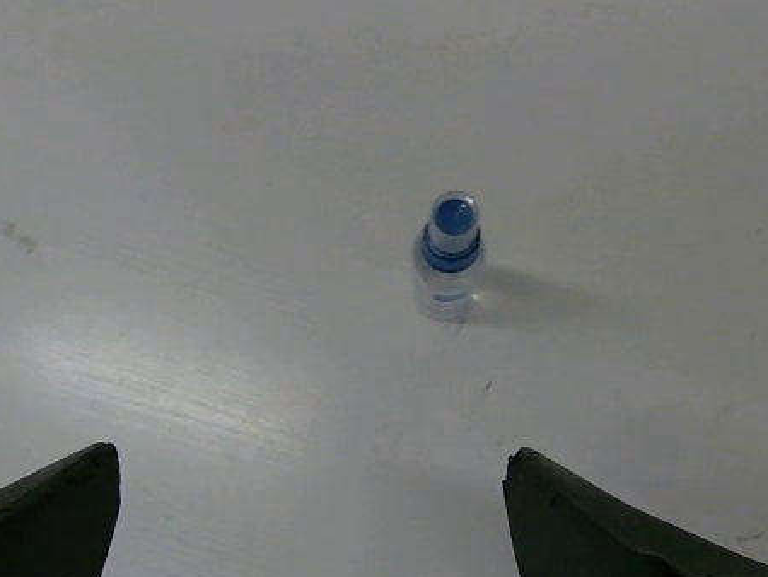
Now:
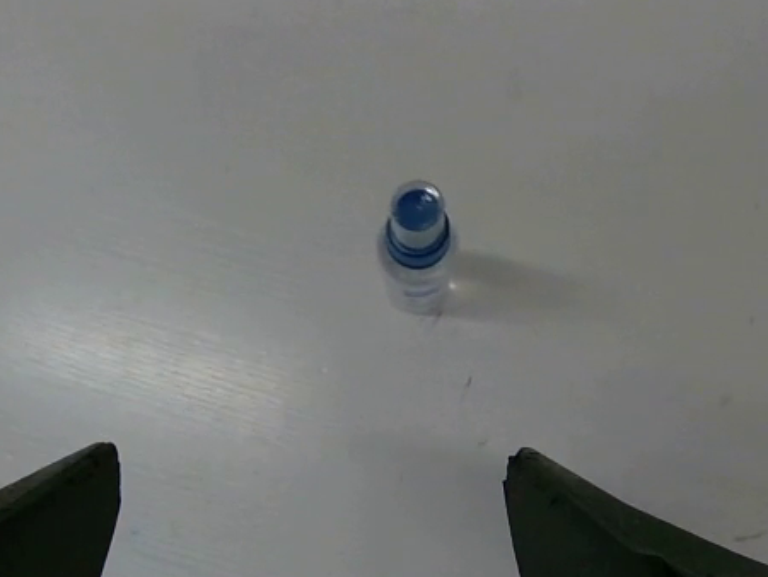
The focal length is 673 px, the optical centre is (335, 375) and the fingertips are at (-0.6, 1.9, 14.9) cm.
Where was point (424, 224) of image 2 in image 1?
[460, 229]
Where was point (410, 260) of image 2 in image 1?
[443, 264]
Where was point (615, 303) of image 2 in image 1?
[629, 317]
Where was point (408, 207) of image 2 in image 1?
[446, 213]
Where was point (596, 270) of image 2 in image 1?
[612, 286]
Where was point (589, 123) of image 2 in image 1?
[610, 149]
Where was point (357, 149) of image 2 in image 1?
[391, 168]
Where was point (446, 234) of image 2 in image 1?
[476, 243]
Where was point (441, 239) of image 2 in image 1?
[472, 247]
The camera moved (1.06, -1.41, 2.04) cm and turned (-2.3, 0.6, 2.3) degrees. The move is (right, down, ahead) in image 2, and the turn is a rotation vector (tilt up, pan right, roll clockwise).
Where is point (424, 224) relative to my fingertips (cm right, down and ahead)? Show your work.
In image 1: (460, 229)
Lens distortion: small
Without the rotation = (460, 229) rotated by (2.3, -0.6, -2.3) degrees = (447, 196)
Parallax in y = 196 - 224 = -28 px
Pixels from centre = 196 - 375 = -179 px
Depth = (focal length × move down - pixels from centre × move ahead) / parallax = (673 × (-1.41) - (-179) × 2.04) / (-28) = (-948.93 - (-365.16)) / (-28) = -583.77 / (-28) = 20.8 cm
Right of the camera = (x - centre x) × depth / focal length = (424 - 335) × 20.8 / 673 = 2.8 cm
Down from the camera = (y - centre y) × depth / focal length = (224 - 375) × 20.8 / 673 = -4.7 cm
From the fingertips = (right, down, depth) - fingertips = (2.8, -4.7, 20.8) - (-0.6, 1.9, 14.9) = (3.4, -6.6, 5.9) cm
Between the fingers? no
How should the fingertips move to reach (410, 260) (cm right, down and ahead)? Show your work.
In image 1: (443, 264)
Lens distortion: small
Without the rotation = (443, 264) rotated by (2.3, -0.6, -2.3) degrees = (431, 232)
Parallax in y = 232 - 260 = -28 px
Pixels from centre = 232 - 375 = -143 px
Depth = (focal length × move down - pixels from centre × move ahead) / parallax = (673 × (-1.41) - (-143) × 2.04) / (-28) = (-948.93 - (-291.72)) / (-28) = -657.21 / (-28) = 23.5 cm
Right of the camera = (x - centre x) × depth / focal length = (410 - 335) × 23.5 / 673 = 2.6 cm
Down from the camera = (y - centre y) × depth / focal length = (260 - 375) × 23.5 / 673 = -4.0 cm
From the fingertips = (right, down, depth) - fingertips = (2.6, -4.0, 23.5) - (-0.6, 1.9, 14.9) = (3.2, -5.9, 8.6) cm
Between the fingers? no
